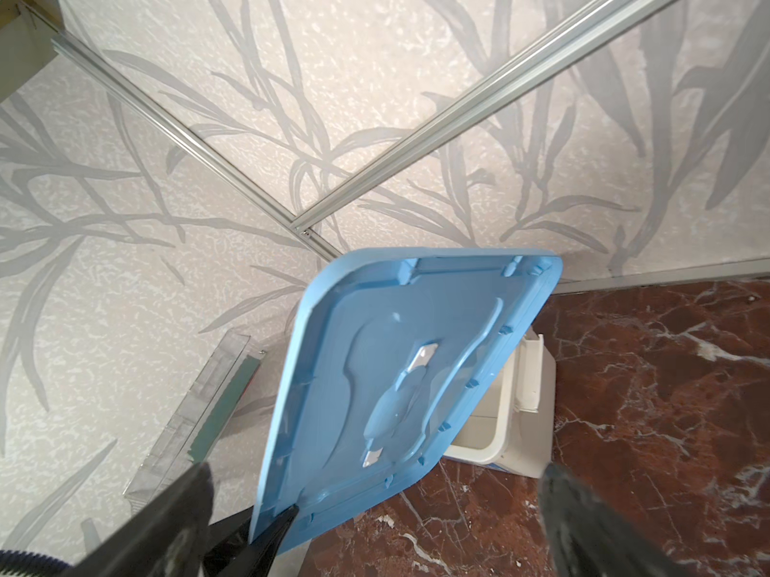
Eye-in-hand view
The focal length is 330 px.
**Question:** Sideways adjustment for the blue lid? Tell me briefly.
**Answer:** 1.3 in right or so.

